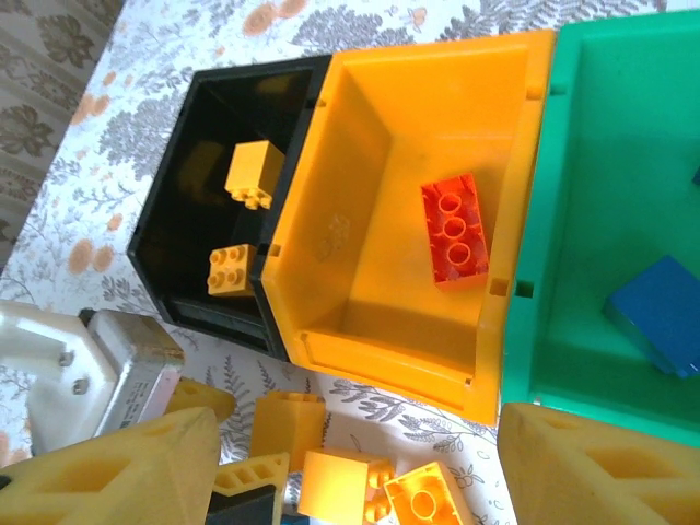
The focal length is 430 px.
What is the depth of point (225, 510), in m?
0.172
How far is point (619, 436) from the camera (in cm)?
7.3
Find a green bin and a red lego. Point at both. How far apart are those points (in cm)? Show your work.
Green bin: at (613, 164), depth ≈ 23.3 cm
Red lego: at (456, 228), depth ≈ 24.6 cm
Difference in the image plane ≈ 9.0 cm
Depth difference = 24.6 - 23.3 = 1.3 cm
Total distance = √(difference in the image plane² + depth difference²) = √(9.0² + 1.3²) = 9.1 cm
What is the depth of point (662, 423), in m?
0.160
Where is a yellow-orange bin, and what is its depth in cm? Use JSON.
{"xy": [372, 142], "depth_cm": 28.0}
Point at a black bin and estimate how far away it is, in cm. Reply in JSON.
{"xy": [191, 207], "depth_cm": 31.1}
